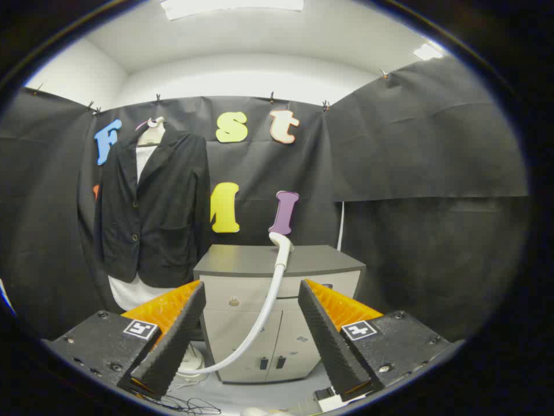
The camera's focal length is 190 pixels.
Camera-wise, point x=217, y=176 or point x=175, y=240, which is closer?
point x=175, y=240

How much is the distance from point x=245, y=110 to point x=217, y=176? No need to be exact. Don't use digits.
twenty-one inches

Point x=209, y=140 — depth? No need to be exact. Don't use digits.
thirty-nine inches

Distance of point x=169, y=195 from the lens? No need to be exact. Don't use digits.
twenty-one inches

